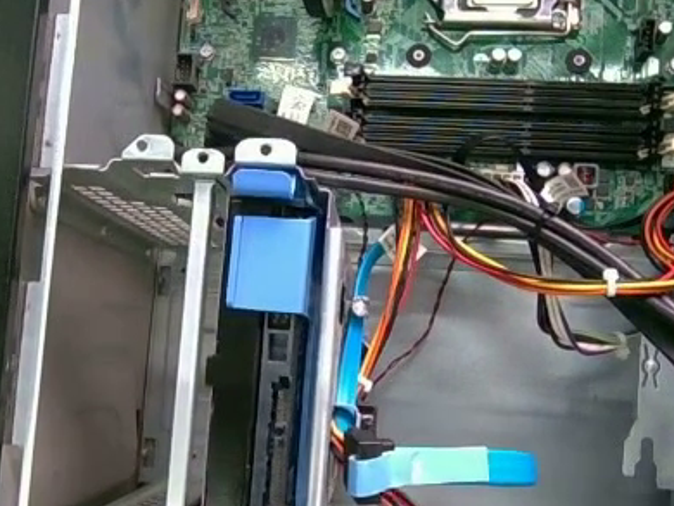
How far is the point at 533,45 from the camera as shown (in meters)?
0.344

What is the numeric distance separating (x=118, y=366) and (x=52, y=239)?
0.421 feet

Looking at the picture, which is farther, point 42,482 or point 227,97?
point 227,97

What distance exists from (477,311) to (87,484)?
198mm

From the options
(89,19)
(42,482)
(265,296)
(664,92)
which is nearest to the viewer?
(265,296)

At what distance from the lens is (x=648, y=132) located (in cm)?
32.4

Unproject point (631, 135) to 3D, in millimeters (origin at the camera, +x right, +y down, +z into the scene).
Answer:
(135, -53, 327)

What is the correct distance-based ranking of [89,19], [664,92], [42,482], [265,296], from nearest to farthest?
[265,296] → [42,482] → [89,19] → [664,92]

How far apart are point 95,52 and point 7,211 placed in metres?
0.111

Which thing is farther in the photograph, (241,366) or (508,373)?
(508,373)

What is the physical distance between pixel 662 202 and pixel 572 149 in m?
0.049

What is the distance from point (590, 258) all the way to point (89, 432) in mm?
204

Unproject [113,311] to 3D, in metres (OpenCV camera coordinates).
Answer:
(-0.099, 0.026, 0.294)

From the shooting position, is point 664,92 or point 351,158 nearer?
point 351,158

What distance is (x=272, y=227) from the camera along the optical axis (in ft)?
0.629

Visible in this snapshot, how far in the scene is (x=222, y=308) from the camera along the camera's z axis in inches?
7.58

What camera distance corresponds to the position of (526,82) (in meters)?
0.334

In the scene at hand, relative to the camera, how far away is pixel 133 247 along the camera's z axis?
1.026ft

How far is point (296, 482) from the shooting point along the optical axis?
0.190m

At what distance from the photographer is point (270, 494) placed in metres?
0.186

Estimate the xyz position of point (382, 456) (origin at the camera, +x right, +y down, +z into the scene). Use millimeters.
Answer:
(13, 59, 195)

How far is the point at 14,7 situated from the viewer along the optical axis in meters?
0.190

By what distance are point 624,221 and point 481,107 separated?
8.5 centimetres
